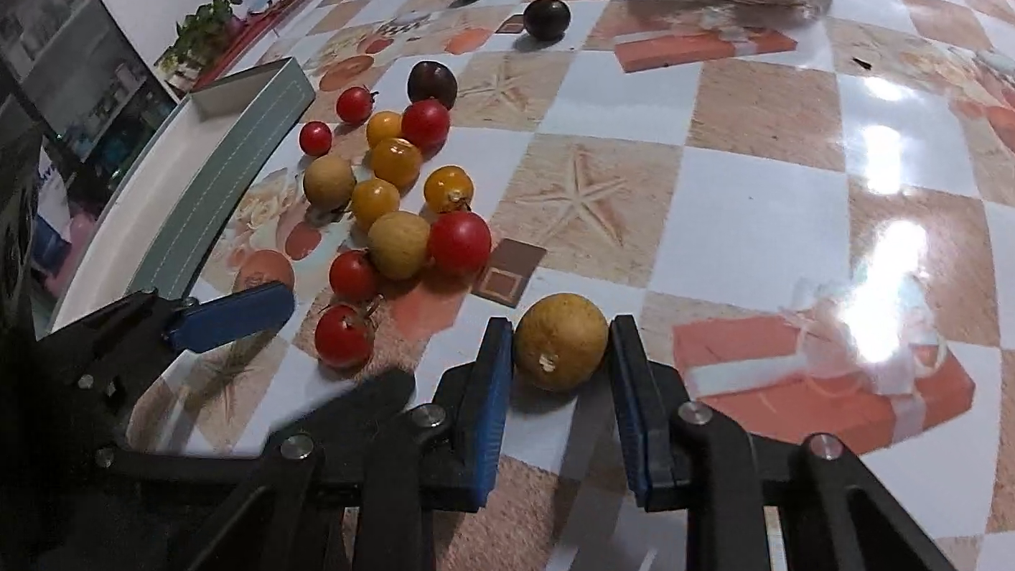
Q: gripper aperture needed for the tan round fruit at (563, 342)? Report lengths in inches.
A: 0.9 in
